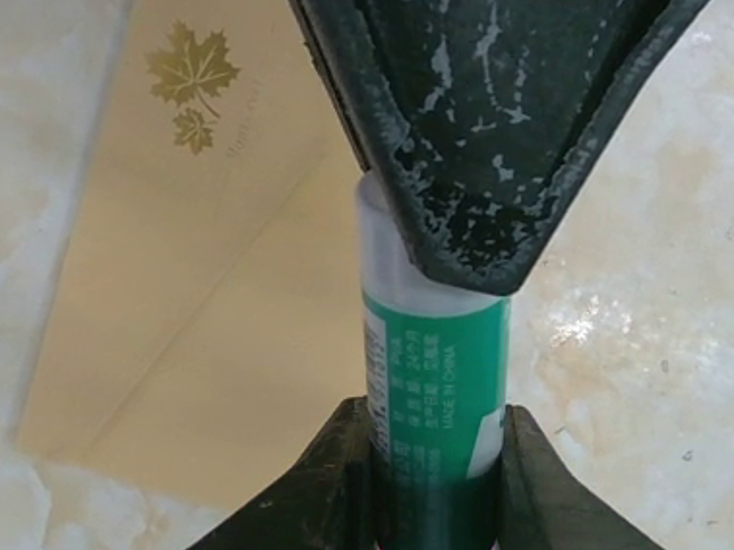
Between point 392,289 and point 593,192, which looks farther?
point 593,192

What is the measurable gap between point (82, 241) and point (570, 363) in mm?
141

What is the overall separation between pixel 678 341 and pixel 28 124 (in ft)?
0.63

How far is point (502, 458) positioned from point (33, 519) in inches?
7.23

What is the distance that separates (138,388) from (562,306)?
4.83 inches

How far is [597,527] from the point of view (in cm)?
8.6

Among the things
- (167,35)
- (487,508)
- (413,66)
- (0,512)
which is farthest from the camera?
(0,512)

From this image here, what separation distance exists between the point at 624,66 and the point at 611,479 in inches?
7.45

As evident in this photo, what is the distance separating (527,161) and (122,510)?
8.16 inches

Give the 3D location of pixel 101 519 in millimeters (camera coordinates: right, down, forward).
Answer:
(-78, 73, 250)

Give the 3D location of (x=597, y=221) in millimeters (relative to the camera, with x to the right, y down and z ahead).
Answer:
(65, -15, 231)

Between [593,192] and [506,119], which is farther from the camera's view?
[593,192]

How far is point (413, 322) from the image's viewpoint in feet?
0.33

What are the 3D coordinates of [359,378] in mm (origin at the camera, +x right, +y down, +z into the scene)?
(-2, 30, 239)

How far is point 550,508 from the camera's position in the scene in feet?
0.30

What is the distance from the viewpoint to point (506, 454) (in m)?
0.12

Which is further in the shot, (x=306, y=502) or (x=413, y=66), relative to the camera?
(x=306, y=502)

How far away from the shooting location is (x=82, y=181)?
23.8cm

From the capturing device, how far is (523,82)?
0.08 meters

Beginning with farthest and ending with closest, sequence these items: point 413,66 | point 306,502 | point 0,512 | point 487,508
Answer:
point 0,512, point 487,508, point 306,502, point 413,66

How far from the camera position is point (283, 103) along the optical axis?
0.23 meters

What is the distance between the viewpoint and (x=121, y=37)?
23.2 cm

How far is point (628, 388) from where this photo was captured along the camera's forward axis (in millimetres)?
236
